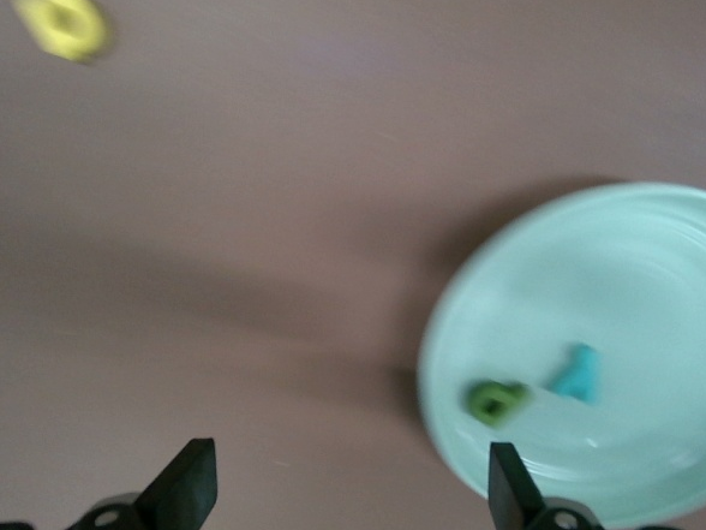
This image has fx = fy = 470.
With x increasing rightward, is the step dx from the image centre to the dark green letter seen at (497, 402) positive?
yes
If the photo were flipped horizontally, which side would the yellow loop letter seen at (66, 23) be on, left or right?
right
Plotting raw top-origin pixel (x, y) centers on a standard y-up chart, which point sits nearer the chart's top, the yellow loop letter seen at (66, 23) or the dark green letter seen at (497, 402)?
the dark green letter
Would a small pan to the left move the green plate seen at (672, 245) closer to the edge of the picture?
yes
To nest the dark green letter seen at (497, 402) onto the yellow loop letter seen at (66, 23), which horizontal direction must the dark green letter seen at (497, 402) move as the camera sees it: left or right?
left
